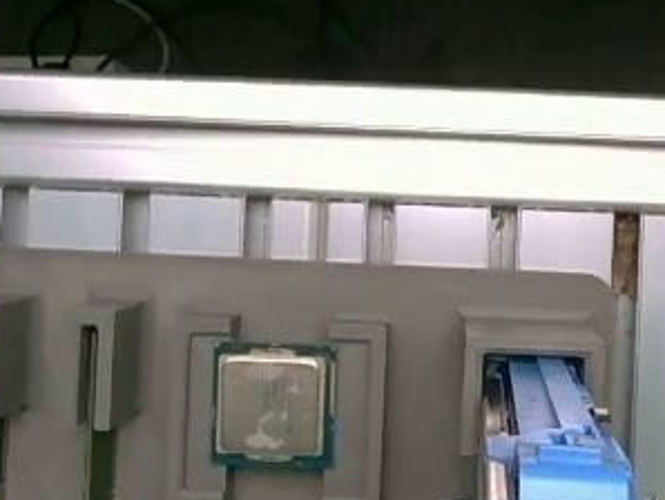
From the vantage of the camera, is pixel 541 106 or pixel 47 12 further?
pixel 47 12

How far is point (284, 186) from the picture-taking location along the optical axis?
11.47 inches

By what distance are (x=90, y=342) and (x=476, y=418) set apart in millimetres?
116

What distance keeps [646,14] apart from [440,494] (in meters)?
0.93

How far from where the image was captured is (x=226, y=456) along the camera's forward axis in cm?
28.1

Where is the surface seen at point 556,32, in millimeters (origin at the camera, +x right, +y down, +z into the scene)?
(281, -273, 1068)

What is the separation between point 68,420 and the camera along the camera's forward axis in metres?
0.28

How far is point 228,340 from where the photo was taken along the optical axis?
28.0 cm

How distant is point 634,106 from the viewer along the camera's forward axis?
10.73 inches

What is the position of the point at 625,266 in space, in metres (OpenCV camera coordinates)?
(0.096, 0.006, 0.281)

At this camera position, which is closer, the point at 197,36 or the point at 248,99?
the point at 248,99

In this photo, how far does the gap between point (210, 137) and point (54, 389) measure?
9.1 cm

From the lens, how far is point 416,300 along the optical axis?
280 mm

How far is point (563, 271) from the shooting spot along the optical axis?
280mm

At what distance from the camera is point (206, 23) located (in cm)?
114.0

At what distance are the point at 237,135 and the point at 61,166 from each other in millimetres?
58

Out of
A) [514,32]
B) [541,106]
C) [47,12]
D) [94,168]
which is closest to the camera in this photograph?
[541,106]
